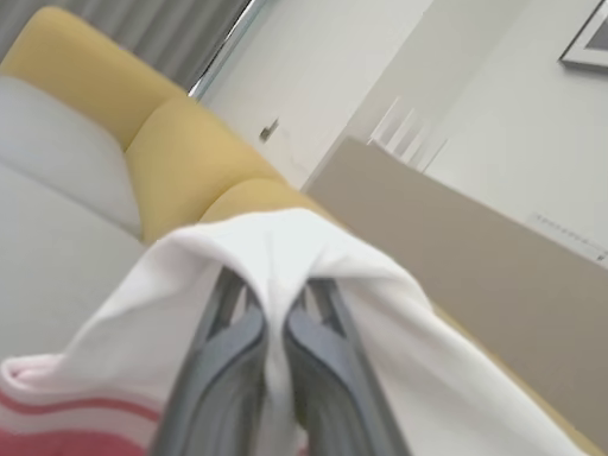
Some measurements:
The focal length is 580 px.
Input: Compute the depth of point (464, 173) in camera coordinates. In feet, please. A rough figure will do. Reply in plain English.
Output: It's 6 feet away.
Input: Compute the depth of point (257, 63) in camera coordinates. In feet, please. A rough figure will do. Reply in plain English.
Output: It's 9 feet away.
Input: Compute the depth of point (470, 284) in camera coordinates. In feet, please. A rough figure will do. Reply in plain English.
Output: It's 4 feet away.
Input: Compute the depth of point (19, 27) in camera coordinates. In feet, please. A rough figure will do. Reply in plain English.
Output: It's 10 feet away.
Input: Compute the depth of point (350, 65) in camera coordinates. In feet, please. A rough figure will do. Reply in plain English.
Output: It's 7 feet away.
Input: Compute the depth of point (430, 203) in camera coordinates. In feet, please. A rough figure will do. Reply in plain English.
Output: It's 4 feet away.
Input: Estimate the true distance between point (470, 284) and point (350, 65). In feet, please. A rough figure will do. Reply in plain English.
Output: Close to 4 feet.
